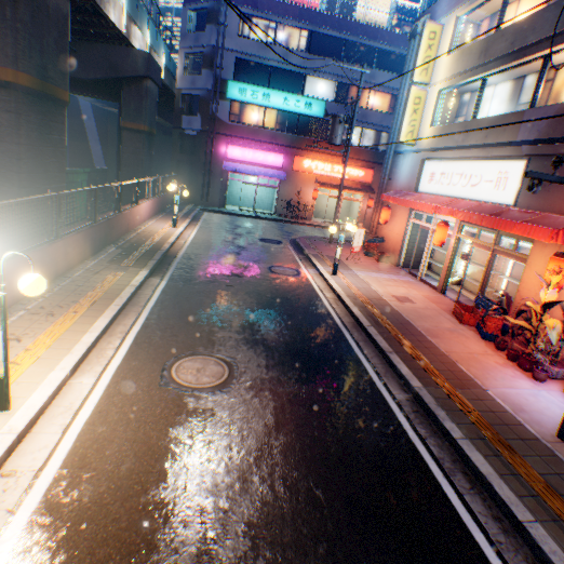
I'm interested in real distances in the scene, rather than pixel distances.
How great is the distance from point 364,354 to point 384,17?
1210 inches

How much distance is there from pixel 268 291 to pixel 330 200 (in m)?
23.3

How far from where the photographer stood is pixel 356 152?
2842 cm

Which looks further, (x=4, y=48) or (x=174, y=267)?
(x=174, y=267)

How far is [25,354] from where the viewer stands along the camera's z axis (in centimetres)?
615

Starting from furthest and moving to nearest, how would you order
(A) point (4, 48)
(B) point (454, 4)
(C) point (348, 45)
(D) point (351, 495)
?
(C) point (348, 45)
(B) point (454, 4)
(A) point (4, 48)
(D) point (351, 495)

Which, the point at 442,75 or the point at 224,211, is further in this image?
the point at 224,211

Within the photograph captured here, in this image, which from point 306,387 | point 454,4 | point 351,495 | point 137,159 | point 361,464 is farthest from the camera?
point 137,159

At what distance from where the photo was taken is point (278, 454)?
5137 millimetres

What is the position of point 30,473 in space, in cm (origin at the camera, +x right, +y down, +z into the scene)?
(-294, 223, 435)

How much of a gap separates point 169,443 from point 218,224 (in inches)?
730

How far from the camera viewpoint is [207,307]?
9657 mm

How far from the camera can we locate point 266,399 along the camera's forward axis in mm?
6272

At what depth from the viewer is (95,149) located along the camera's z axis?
166 ft

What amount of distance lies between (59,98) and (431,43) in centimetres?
1545

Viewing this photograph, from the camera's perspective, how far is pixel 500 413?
6.50 meters

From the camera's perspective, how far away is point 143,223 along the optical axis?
1769cm

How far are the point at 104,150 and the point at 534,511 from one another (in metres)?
59.0

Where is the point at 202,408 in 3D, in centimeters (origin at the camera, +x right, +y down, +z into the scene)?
(-127, 203, 581)

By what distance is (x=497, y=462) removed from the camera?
527cm

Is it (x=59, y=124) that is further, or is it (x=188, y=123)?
(x=188, y=123)

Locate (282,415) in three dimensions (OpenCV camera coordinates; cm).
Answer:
(2, 220, 593)

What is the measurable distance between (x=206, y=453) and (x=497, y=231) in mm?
10948
